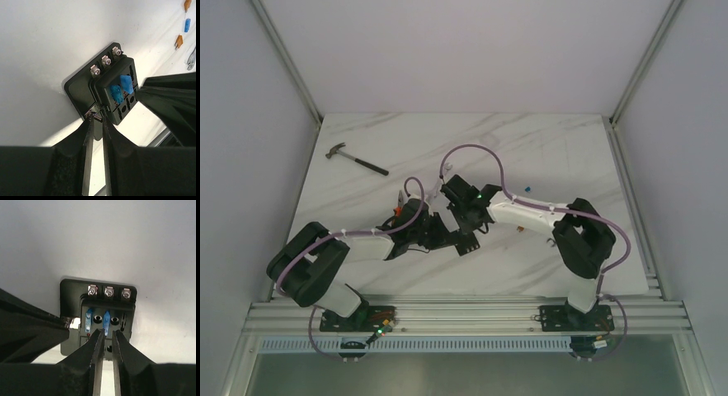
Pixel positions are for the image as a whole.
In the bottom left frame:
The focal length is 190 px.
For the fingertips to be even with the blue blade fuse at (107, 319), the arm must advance 0.016 m.
